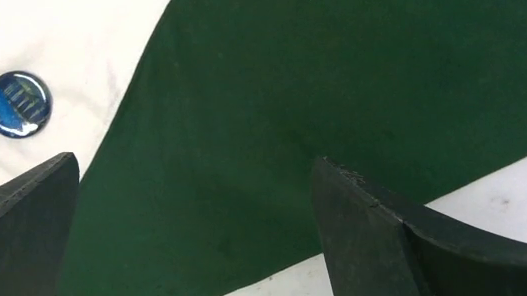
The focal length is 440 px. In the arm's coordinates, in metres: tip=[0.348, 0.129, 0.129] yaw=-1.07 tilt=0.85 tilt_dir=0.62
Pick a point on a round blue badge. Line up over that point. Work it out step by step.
Round blue badge: at (18, 99)
Where the gripper would land: (221, 135)
Error right in the image: about -0.132 m
Error up in the image: about 0.021 m
Image right, in the arm's axes = (cos(yaw), sin(yaw)) = (cos(-1.07), sin(-1.07)) = (0.480, -0.877)
Image up, in the arm's axes = (-sin(yaw), cos(yaw)) = (0.877, 0.480)
Move = error right * image right + error up * image up = -0.132 * (0.480, -0.877) + 0.021 * (0.877, 0.480) = (-0.045, 0.126) m
New position = tip + move = (0.348, 0.129) + (-0.045, 0.126) = (0.303, 0.255) m
Distance to move = sqrt((-0.045)^2 + 0.126^2) = 0.134 m
Lined up to begin with (within 0.02 m)? 0.134 >= 0.02, so no
